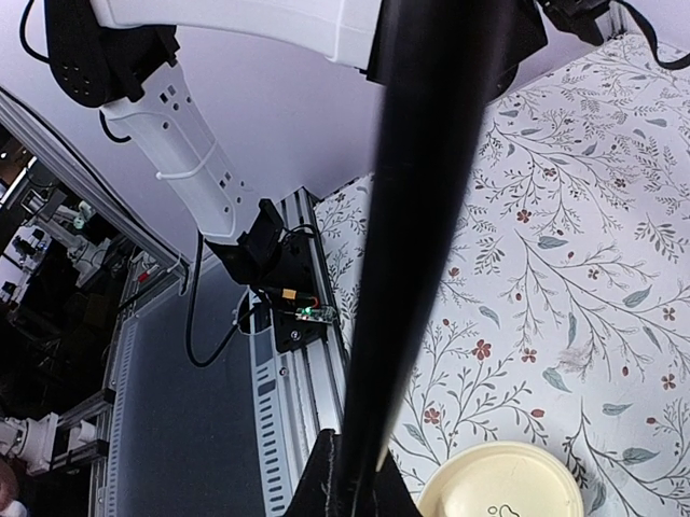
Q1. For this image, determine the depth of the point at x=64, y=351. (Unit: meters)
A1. approximately 2.489 m

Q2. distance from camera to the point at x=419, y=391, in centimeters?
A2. approximately 32.8 cm

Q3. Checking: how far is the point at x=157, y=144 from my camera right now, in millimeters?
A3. approximately 267 mm

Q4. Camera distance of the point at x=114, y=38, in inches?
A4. approximately 7.1 in

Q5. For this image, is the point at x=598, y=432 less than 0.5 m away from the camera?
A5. yes

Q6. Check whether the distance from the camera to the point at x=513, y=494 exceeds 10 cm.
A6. yes

